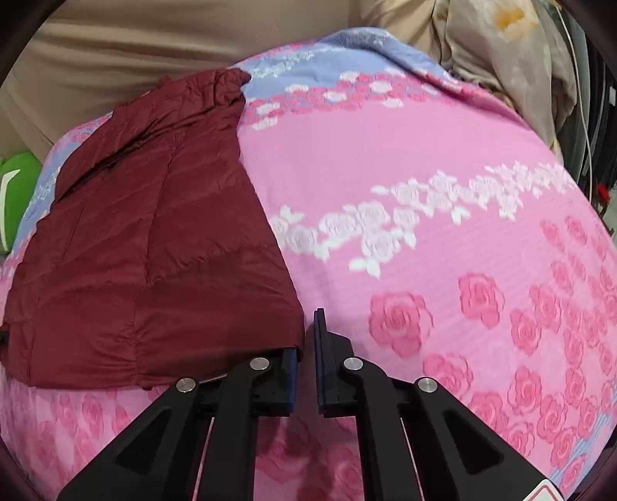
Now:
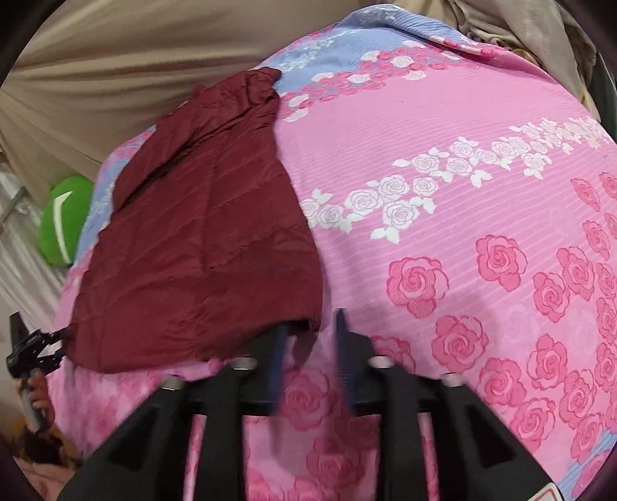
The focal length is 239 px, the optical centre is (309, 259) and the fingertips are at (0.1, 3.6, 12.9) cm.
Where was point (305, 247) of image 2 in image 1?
[279, 272]
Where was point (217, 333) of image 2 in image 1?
[166, 356]
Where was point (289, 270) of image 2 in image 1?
[261, 296]
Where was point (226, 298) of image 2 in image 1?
[177, 316]
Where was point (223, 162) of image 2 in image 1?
[179, 159]
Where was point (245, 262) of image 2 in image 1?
[202, 277]
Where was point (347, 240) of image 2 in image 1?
[323, 269]
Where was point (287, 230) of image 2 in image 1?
[257, 249]
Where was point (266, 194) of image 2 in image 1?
[229, 201]
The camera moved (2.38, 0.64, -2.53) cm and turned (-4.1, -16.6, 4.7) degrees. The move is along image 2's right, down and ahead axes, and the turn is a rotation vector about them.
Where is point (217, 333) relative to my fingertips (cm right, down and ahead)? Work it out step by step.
Match in image 1: (166, 356)
Lens distortion: too large to triangulate
Depth ≈ 14.9 cm
Right of the camera ≈ -6.3 cm
Down from the camera ≈ 5.0 cm
From the fingertips = (right, down, depth) - fingertips = (-6.3, 5.0, 14.9) - (0.1, 3.6, 12.9) = (-6.4, 1.4, 2.0) cm
Is that point where the fingertips would close? no
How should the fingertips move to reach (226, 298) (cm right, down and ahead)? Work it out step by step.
Match in image 1: (177, 316)
Lens distortion: too large to triangulate
Depth ≈ 16.2 cm
Right of the camera ≈ -6.0 cm
Down from the camera ≈ 2.8 cm
From the fingertips = (right, down, depth) - fingertips = (-6.0, 2.8, 16.2) - (0.1, 3.6, 12.9) = (-6.1, -0.8, 3.3) cm
Is that point where the fingertips would close? no
